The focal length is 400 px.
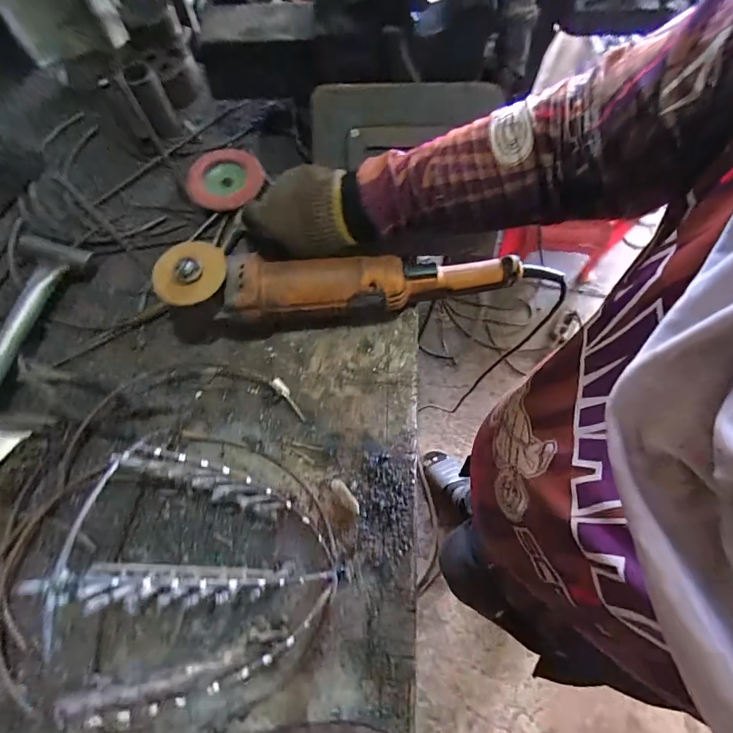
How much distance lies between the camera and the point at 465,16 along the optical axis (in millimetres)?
415

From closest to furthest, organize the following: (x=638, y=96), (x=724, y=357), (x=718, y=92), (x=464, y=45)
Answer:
(x=724, y=357)
(x=718, y=92)
(x=638, y=96)
(x=464, y=45)

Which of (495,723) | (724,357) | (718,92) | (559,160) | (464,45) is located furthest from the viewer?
(495,723)

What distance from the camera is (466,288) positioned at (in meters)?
0.445

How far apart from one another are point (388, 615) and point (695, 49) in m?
0.451

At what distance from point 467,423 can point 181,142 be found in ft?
3.559

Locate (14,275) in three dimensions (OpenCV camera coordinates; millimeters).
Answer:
(-425, -110, 480)

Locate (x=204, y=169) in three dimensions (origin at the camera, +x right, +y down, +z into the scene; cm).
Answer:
(-21.2, -25.8, 52.1)

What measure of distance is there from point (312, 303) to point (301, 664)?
0.331 m

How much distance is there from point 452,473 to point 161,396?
3.132ft

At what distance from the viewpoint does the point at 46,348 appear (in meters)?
0.457

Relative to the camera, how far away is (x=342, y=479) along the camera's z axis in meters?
0.401

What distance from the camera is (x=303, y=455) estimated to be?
41.1 cm

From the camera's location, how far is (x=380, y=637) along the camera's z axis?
1.135 ft

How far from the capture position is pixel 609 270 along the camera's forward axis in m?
1.462

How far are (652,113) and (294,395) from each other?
1.212ft

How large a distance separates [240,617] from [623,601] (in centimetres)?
30.5

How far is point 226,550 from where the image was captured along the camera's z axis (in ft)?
1.245

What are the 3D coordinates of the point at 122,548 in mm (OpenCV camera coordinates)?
(-235, 175, 384)

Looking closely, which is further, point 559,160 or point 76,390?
point 76,390

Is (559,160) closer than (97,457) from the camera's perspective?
Yes

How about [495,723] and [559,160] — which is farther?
[495,723]

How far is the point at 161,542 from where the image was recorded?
382 millimetres
